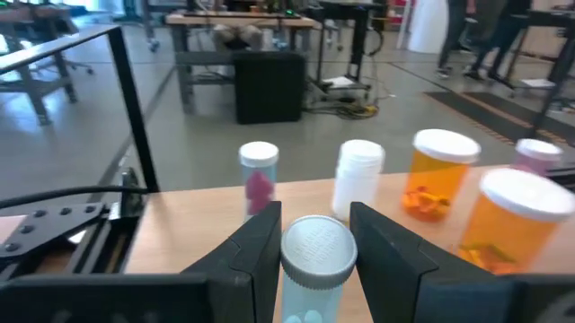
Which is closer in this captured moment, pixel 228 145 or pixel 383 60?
pixel 228 145

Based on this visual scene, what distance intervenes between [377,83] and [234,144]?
2.390 metres

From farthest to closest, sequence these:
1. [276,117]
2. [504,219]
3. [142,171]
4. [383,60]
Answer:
[383,60]
[276,117]
[142,171]
[504,219]

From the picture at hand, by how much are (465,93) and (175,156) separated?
345.4cm

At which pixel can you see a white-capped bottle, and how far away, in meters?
(314, 256), 0.088 meters

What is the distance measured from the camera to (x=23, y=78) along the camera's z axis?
2.500 m

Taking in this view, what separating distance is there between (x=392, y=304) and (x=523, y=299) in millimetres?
40

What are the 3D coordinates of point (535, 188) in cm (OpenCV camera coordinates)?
(14.5, 1.5, 17.0)

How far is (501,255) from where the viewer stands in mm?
178

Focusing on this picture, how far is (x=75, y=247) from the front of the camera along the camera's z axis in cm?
24.4

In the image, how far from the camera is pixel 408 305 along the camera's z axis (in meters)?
0.064

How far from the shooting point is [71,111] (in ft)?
8.776

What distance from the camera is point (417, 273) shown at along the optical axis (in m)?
0.060

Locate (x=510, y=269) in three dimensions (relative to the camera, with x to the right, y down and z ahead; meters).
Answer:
(0.138, 0.067, 0.180)

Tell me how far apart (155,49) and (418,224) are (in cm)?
542.4

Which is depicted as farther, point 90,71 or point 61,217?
point 90,71

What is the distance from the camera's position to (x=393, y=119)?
9.129 ft

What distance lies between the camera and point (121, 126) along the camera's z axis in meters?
2.433
